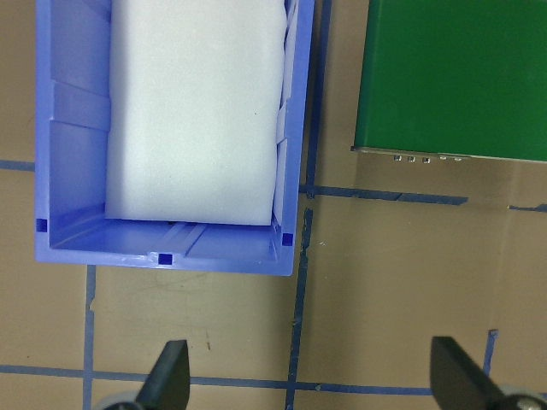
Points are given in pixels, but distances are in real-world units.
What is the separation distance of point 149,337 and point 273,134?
0.28m

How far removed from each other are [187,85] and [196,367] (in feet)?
1.05

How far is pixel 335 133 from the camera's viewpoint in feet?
1.44

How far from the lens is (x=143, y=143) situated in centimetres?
40.0

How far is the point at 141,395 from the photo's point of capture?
0.357 ft

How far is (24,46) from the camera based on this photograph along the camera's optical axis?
0.42m

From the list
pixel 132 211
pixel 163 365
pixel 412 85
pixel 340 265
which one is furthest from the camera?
pixel 340 265

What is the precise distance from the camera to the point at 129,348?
1.516ft

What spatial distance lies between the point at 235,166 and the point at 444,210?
244mm

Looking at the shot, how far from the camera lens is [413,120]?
1.215 ft

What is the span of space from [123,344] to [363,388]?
0.29 meters

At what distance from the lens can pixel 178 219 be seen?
16.07 inches

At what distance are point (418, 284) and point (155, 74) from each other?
1.216ft

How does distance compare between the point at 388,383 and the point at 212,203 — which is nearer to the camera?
the point at 212,203

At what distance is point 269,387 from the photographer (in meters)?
0.47

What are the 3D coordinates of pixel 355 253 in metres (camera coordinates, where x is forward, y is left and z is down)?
(0.458, -0.092, 0.055)

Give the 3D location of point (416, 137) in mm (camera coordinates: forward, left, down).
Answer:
(372, -132, -64)

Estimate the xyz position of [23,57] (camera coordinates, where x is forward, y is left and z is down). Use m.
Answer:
(0.417, 0.269, -0.157)

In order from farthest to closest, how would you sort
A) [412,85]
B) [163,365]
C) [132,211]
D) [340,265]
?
1. [340,265]
2. [132,211]
3. [412,85]
4. [163,365]

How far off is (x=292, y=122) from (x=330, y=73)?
0.16m

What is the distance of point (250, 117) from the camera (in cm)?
40.3

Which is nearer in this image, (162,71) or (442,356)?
(442,356)
